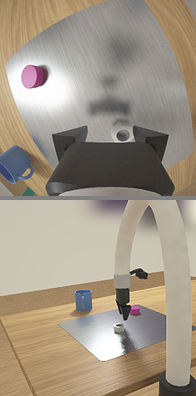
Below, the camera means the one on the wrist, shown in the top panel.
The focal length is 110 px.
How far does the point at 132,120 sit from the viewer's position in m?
0.20

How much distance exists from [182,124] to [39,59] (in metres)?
0.35

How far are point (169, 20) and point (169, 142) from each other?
0.29m

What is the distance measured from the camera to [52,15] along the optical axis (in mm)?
186

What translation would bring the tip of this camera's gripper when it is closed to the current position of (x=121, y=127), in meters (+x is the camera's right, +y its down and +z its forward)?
(0.022, 0.004, 0.022)

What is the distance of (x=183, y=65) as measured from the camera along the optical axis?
17.4 centimetres

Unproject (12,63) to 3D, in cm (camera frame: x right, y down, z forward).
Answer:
(-22.1, -8.7, 21.0)

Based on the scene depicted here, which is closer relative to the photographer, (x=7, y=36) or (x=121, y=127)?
(x=121, y=127)

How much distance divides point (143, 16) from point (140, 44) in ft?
0.23

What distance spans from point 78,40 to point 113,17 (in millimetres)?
83

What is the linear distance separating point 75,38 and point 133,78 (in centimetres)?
13.9

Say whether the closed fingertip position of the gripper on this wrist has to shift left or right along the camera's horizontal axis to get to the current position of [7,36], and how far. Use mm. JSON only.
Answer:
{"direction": "left", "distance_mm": 288}

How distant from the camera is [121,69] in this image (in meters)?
0.19

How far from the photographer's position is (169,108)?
0.19 metres

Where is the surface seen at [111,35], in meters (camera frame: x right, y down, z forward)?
(0.023, -0.119, 0.182)

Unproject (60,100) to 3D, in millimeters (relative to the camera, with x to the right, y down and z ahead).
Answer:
(-74, 5, 209)

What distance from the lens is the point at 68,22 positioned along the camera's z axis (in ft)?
0.61

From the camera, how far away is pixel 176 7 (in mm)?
150

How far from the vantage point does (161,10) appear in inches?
6.29

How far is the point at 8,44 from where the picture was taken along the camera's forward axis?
20.6 centimetres

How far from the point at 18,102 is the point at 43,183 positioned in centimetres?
28.0

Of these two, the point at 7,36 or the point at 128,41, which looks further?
the point at 7,36

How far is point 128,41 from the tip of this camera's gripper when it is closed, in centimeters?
16.0
